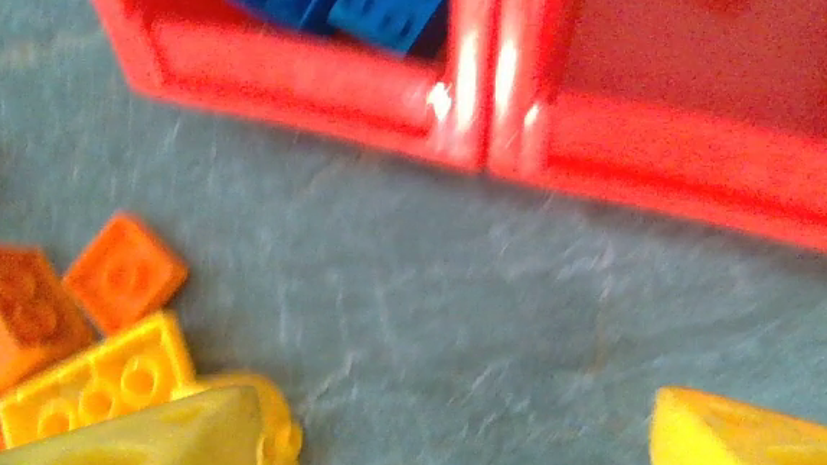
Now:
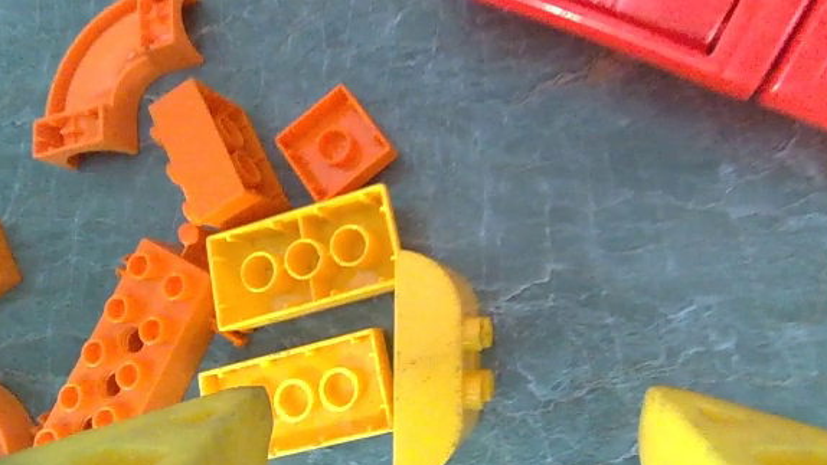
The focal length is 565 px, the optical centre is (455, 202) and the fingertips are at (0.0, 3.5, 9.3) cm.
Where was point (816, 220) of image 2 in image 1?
[584, 267]
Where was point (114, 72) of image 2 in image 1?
out of view
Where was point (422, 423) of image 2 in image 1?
out of view
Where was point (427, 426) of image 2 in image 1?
out of view
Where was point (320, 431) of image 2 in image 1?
out of view
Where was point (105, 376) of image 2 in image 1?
out of view
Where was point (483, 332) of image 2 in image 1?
[294, 437]
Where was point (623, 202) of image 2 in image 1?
[408, 279]
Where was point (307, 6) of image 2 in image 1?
[88, 131]
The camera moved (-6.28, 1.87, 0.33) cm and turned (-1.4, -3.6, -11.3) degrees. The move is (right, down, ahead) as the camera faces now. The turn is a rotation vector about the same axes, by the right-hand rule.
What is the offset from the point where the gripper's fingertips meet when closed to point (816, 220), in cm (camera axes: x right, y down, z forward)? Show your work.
Match in image 1: (584, 267)
Lens distortion: small
Without the rotation = (584, 267) rotated by (1.4, 3.6, 11.3) degrees = (607, 282)
Shift in x = 607 - 816 = -209 px
Pixels from centre = 607 - 455 = 152 px
Depth = (focal length · move right - pixels from centre · move ahead) / shift = (565 · (-6.28) - 152 · 0.33) / (-209) = (-3548.2 - 50.16) / (-209) = -3598.36 / (-209) = 17.2 cm
Right of the camera = (x - centre x) · depth / focal length = (816 - 455) · 17.2 / 565 = 11.0 cm
Down from the camera = (y - centre y) · depth / focal length = (220 - 202) · 17.2 / 565 = 0.5 cm
From the fingertips = (right, down, depth) - fingertips = (11.0, 0.5, 17.2) - (0.0, 3.5, 9.3) = (11.0, -3.0, 7.9) cm
Between the fingers? no
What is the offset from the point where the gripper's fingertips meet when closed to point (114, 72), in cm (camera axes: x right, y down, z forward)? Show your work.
Match in image 1: out of view, so can't triangulate
Depth by eye ≈ 22.3 cm
Right of the camera ≈ -13.6 cm
Down from the camera ≈ -5.2 cm
From the fingertips = (right, down, depth) - fingertips = (-13.6, -5.2, 22.3) - (0.0, 3.5, 9.3) = (-13.6, -8.7, 13.0) cm
Between the fingers? no
